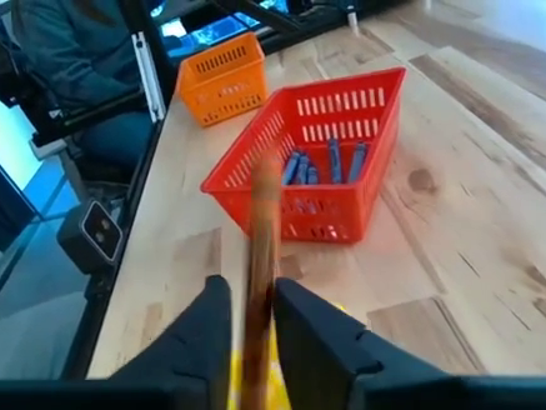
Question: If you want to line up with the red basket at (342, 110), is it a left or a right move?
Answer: right

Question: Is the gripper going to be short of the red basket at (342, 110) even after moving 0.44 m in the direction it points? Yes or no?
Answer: no

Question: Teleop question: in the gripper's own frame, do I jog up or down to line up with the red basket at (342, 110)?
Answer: up

